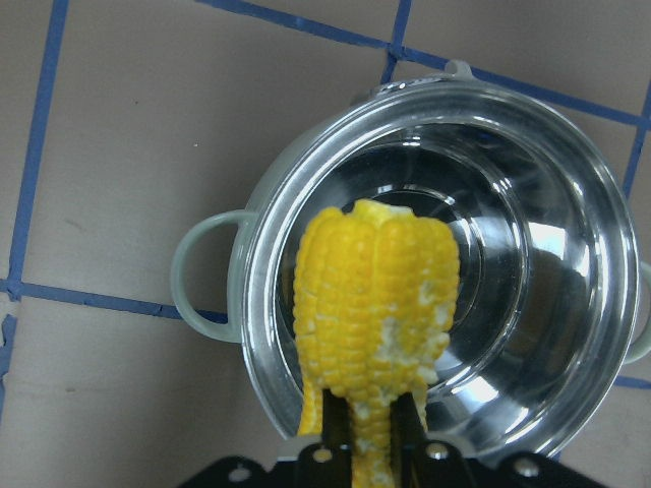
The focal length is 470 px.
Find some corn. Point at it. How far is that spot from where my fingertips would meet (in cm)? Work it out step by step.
Where the fingertips would meet: pixel (364, 414), depth ≈ 16.0 cm
Corn: pixel (376, 282), depth ≈ 12.6 cm
Ahead = object depth - fingertip depth = 12.6 - 16.0 = -3.4 cm
Right of the fingertips ≈ 0.1 cm
Down from the fingertips ≈ -4.8 cm
Total distance = √(ahead² + right² + down²) = √((-3.4)² + 0.1² + (-4.8)²) = 5.9 cm
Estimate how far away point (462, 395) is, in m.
0.348
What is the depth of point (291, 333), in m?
0.270
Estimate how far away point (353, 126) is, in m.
0.250
